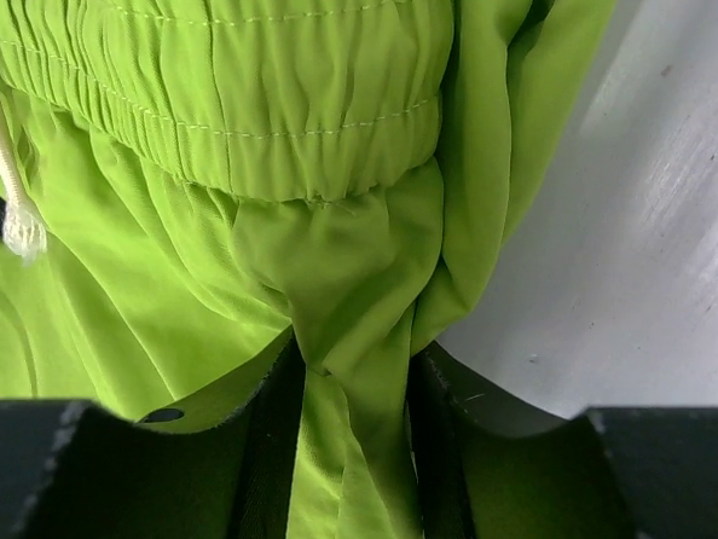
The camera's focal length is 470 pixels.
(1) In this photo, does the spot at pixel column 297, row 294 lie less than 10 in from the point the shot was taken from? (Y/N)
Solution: Y.
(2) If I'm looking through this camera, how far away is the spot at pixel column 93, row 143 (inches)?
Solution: 5.5
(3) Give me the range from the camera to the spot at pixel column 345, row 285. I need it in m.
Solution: 0.111
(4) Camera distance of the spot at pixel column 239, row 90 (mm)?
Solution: 97
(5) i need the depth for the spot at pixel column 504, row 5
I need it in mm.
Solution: 90
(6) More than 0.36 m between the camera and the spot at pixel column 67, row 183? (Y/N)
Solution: N.
